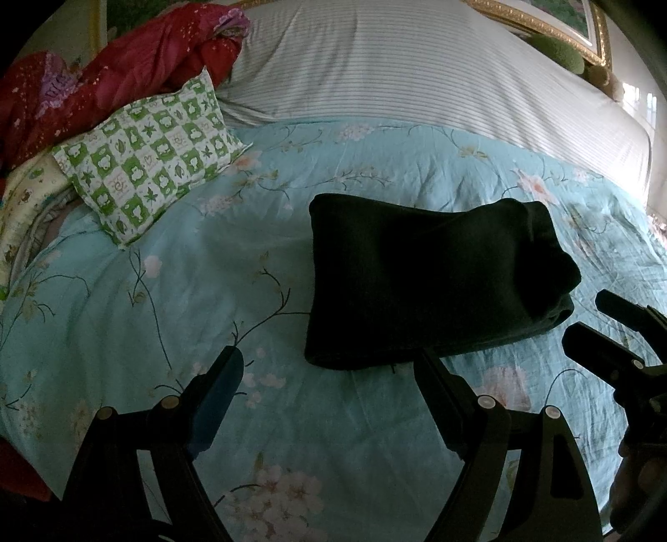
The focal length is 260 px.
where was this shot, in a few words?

on a bed

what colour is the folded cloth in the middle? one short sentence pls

The folded cloth is black.

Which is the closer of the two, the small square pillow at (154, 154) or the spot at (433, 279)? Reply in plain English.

Comparing how far the small square pillow at (154, 154) and the spot at (433, 279) are from the camera, the nearer is the spot at (433, 279).

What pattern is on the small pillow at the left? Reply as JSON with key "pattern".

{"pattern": "green and white checks with small printed motifs"}

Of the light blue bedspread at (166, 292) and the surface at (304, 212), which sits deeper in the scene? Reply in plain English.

Between the light blue bedspread at (166, 292) and the surface at (304, 212), the object deeper in the scene is the surface at (304, 212).

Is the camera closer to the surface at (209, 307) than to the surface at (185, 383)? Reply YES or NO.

NO

